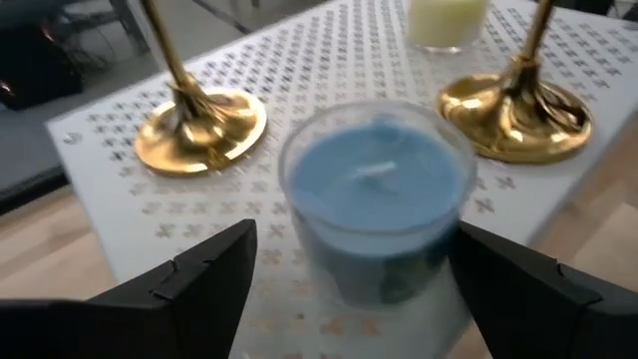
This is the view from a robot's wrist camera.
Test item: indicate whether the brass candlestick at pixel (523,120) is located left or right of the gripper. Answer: Right.
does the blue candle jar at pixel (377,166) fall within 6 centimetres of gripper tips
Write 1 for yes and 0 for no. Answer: 1
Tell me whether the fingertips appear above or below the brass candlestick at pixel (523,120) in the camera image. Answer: Below.
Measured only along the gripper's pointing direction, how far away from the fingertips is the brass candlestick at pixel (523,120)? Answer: ~1.8 inches.
